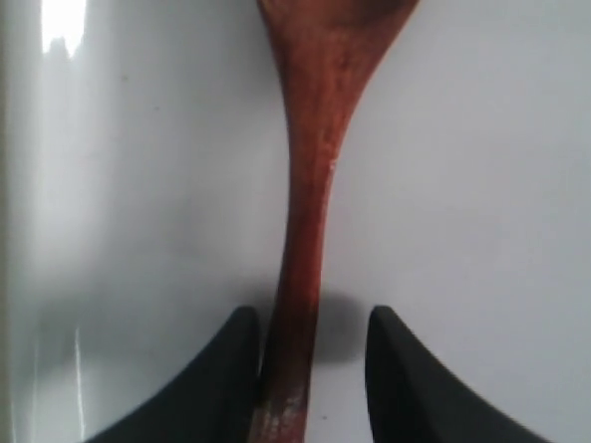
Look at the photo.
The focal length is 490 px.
What do the fingertips have to move, sideways, up/down and forward/back, to reach the wooden spoon in inches? Roughly is fine. Number only. Positive means left and down and forward.
Answer: [0, -3, 0]
